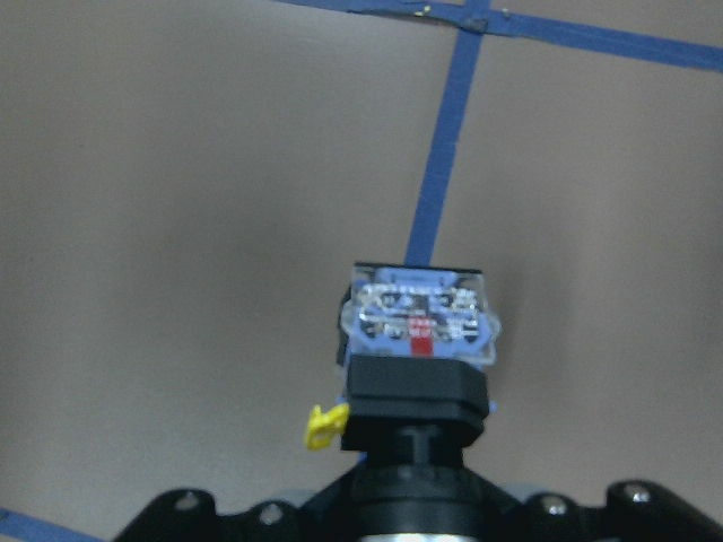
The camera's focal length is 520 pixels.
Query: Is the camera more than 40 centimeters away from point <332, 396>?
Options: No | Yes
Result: No
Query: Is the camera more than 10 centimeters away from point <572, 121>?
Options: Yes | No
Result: Yes
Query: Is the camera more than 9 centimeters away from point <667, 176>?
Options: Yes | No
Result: Yes
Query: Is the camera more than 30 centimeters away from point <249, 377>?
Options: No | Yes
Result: No
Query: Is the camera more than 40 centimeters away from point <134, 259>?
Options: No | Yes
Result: No
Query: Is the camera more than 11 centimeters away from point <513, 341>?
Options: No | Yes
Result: Yes
